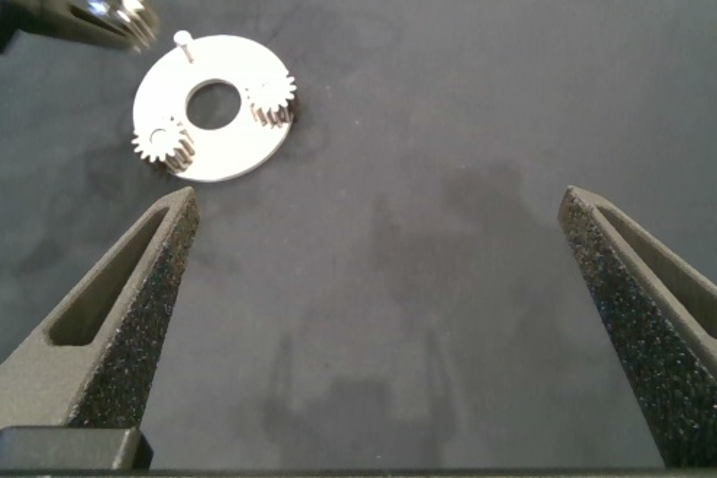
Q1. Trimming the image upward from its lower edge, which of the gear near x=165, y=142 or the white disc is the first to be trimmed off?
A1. the gear

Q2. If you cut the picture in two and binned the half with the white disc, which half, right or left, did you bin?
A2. left

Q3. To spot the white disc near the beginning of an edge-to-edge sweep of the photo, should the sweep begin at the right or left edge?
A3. left

